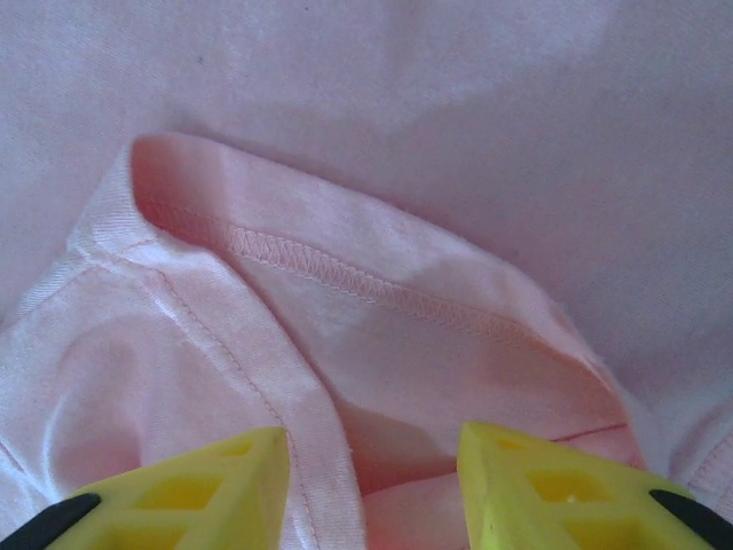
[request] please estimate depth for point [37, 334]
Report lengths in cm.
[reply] The depth is 12.0 centimeters.
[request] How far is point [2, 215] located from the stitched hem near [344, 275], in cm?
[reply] Around 8.7 centimeters, point to point.
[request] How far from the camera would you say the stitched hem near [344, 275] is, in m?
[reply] It's roughly 0.105 meters from the lens.
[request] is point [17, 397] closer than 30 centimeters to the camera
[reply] yes
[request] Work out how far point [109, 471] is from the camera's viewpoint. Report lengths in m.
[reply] Its depth is about 0.129 meters.
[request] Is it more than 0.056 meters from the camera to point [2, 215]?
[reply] yes
